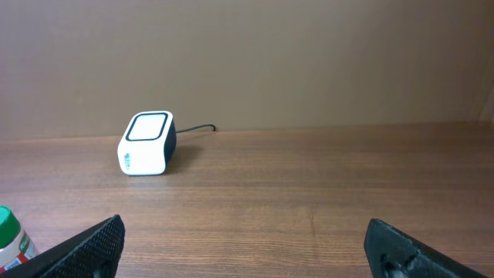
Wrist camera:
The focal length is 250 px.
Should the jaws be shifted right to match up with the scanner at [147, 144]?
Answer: No
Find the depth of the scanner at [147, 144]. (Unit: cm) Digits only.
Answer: 45.8
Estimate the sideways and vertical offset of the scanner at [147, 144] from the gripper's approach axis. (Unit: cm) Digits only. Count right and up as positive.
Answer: (-18.1, -13.0)
